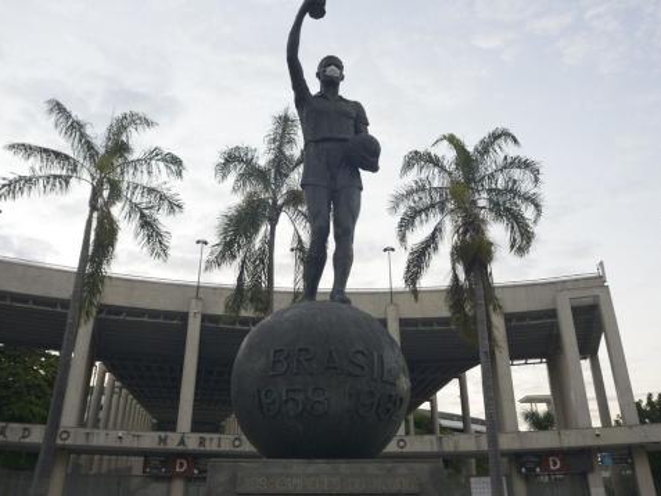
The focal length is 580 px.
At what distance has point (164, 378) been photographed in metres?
39.3

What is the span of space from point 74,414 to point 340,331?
21.8 metres

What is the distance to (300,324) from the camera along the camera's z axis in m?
5.33

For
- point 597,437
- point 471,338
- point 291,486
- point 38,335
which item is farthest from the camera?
point 38,335

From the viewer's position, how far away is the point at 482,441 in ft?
79.1

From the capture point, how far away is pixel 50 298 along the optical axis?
24.2m

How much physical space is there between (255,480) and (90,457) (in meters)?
41.5

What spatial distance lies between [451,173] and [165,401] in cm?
3938

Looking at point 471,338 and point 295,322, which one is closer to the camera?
point 295,322

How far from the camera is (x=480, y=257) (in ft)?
53.7

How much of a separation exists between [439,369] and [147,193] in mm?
22907

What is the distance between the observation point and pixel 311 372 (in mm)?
5033

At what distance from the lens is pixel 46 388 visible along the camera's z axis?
3716 centimetres

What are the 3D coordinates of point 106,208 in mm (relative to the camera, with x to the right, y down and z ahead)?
(-6243, -1100, 16171)

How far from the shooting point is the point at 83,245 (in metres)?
16.0

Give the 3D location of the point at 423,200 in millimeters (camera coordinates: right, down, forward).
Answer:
(2823, -1455, 17827)

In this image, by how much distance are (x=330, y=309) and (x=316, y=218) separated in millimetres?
1377

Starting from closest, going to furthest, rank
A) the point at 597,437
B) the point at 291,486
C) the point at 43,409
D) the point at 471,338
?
1. the point at 291,486
2. the point at 471,338
3. the point at 597,437
4. the point at 43,409

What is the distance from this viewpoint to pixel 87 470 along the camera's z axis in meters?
38.5

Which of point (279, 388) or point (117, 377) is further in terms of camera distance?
point (117, 377)

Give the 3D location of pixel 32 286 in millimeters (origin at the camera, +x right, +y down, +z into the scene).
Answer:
(-12297, 1571, 23954)

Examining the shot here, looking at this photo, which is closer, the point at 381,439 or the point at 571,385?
the point at 381,439

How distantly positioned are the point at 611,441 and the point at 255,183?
16.8m
